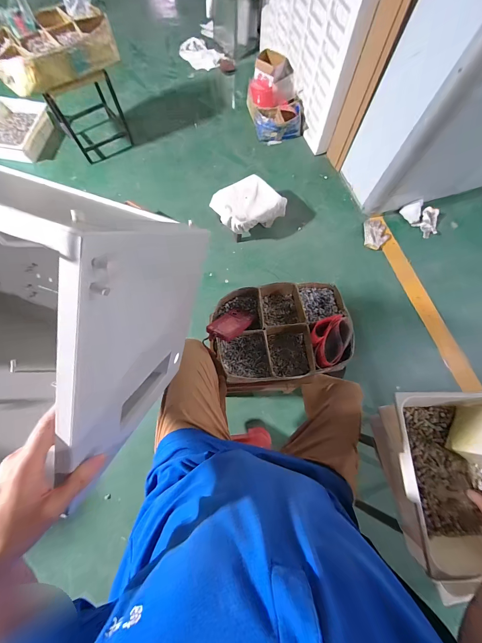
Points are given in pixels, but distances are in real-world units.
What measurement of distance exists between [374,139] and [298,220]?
52.5 cm

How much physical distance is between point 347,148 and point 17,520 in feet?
6.24

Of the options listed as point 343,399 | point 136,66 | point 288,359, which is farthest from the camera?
point 136,66

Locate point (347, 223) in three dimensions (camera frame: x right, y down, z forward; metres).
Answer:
(0.605, -0.559, 1.447)

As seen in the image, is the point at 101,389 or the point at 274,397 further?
the point at 274,397

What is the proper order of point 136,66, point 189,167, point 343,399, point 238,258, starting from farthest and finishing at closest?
point 136,66 → point 189,167 → point 238,258 → point 343,399

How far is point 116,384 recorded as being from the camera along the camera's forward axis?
0.29 meters

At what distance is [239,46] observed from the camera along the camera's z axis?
1.83 metres

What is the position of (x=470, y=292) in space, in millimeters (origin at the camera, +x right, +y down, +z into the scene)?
(1352, -173, 1496)

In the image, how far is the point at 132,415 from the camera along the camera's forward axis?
36.9 cm

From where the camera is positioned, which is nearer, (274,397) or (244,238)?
(274,397)

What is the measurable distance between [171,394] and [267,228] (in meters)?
1.13

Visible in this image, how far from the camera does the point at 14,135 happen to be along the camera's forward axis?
140.6 centimetres

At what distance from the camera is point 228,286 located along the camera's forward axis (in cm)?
130.8

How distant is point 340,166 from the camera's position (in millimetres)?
1567

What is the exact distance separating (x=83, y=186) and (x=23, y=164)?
1.279 ft

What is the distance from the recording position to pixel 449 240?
52.25 inches

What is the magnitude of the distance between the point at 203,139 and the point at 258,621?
1.91m

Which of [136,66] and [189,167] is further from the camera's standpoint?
[136,66]

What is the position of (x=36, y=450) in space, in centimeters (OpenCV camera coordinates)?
(-17.9, 11.3, 22.4)

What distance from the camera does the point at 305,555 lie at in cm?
24.0

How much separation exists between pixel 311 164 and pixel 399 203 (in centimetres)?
57.8

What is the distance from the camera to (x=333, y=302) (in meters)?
0.80
